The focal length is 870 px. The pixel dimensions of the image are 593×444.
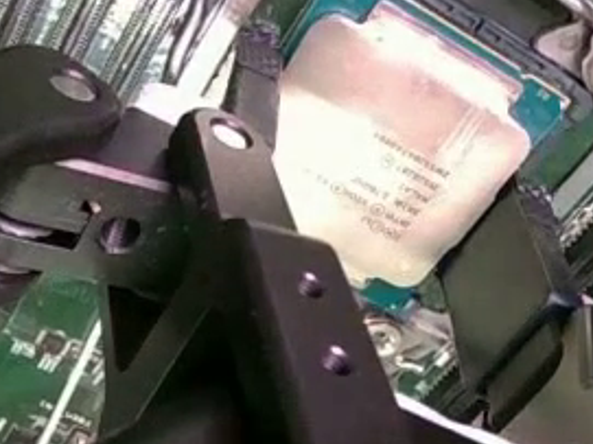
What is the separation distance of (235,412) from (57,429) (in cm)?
14.2

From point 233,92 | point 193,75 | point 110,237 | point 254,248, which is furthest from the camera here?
point 193,75

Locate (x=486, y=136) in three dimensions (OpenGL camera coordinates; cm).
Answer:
(3.2, 1.4, -14.4)

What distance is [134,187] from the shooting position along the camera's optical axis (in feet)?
0.335

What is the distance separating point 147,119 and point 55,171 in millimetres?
22

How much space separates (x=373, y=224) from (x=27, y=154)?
7.3 cm

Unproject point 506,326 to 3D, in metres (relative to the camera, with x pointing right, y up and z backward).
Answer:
(0.032, -0.016, -0.131)

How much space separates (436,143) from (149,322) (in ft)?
0.197

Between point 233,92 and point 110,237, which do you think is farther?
point 233,92

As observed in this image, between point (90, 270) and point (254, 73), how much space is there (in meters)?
0.042

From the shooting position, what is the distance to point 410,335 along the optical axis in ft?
0.594

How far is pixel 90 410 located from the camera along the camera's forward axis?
0.201 m

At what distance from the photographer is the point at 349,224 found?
0.500ft

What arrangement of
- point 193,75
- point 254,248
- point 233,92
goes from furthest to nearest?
point 193,75
point 233,92
point 254,248

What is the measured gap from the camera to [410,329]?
180mm

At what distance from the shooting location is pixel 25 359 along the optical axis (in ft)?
0.635

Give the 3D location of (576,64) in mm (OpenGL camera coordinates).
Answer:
(48, 27, -148)

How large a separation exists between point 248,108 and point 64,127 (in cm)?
3.3

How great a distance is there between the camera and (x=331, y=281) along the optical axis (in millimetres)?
87

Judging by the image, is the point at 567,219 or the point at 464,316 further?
the point at 567,219

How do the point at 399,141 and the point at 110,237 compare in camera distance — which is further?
the point at 399,141

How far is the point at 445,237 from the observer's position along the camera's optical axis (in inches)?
6.08

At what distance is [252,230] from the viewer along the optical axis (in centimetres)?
8.8
